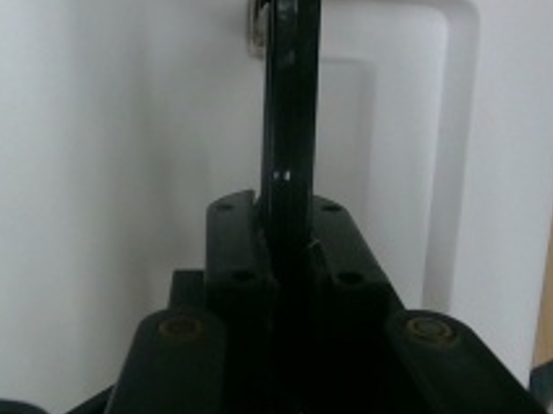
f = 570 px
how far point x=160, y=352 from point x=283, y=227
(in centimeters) 3 cm
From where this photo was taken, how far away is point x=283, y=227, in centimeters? 9 cm
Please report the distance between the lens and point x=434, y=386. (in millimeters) 66 mm
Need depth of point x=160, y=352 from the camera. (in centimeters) 7 cm
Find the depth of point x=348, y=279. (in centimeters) 8 cm
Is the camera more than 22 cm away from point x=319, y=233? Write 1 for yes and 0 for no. 0
